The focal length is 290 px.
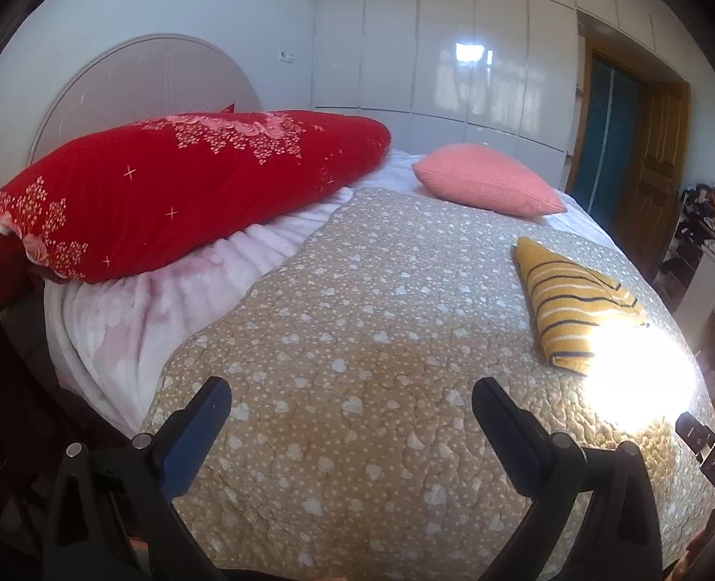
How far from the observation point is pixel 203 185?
0.368 meters

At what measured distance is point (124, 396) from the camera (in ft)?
0.702

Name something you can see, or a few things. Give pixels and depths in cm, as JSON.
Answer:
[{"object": "long red pillow", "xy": [184, 197], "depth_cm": 35.3}, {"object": "garment", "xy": [573, 299], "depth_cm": 27.8}, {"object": "pale pink blanket", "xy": [136, 318], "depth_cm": 27.3}]

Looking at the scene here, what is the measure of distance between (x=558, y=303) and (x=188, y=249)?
21.69 inches

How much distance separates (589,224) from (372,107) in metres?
1.828

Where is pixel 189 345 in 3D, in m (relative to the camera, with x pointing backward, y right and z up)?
(-0.255, -0.174, -0.057)

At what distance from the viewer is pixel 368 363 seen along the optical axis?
10.49 inches

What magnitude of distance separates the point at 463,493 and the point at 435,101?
2.274 meters

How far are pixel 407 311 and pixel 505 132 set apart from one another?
6.823 ft

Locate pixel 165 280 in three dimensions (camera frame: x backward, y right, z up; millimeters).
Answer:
(-362, -290, 17)

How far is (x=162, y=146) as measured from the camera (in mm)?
294

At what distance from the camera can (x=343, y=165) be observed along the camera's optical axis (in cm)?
63.0

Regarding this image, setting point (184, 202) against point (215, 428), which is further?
point (184, 202)

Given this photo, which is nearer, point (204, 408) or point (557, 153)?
point (204, 408)

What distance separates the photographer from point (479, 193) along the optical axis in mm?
634

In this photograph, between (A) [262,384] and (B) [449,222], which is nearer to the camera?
(A) [262,384]

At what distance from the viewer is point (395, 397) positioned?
23.5 cm

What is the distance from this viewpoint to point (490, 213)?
65.4 centimetres
